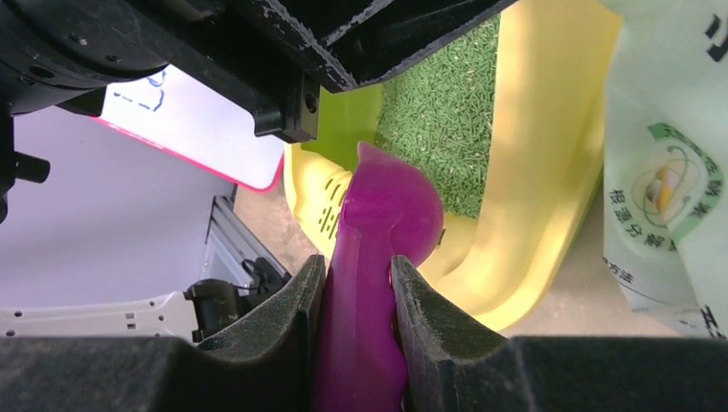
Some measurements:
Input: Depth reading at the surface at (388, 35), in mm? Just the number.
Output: 122
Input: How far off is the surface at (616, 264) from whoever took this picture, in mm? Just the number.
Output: 148
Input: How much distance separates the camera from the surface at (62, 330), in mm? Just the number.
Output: 354
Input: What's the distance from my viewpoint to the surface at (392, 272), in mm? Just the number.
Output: 133
